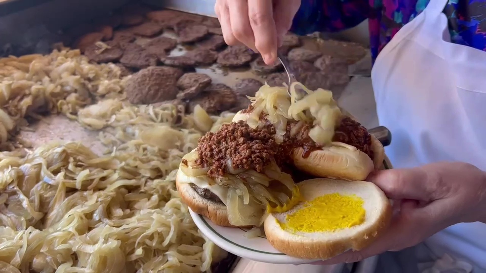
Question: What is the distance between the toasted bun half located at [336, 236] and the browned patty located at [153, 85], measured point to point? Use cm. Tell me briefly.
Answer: 45.9 centimeters

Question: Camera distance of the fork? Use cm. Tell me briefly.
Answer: Depth: 57.6 centimeters.

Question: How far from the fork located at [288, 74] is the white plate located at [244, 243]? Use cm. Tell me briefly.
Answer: Looks like 21.4 centimeters.

